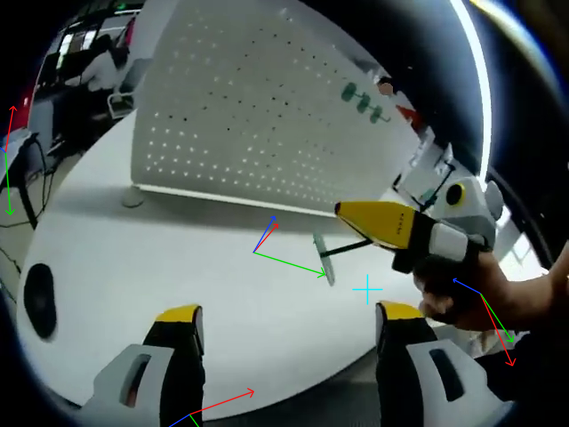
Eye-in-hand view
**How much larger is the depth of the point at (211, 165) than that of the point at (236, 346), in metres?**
About 0.129 m

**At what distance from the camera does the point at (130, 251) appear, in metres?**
About 0.201 m

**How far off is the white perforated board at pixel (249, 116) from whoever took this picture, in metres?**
About 0.281 m

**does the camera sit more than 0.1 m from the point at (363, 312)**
Yes

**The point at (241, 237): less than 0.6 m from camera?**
Yes

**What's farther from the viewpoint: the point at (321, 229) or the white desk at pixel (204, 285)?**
The point at (321, 229)

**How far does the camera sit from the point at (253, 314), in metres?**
About 0.239 m

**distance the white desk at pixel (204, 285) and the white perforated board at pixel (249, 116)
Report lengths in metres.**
About 0.274 m

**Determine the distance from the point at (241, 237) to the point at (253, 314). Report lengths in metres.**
About 0.145 m

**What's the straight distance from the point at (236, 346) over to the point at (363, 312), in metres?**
About 0.263 m

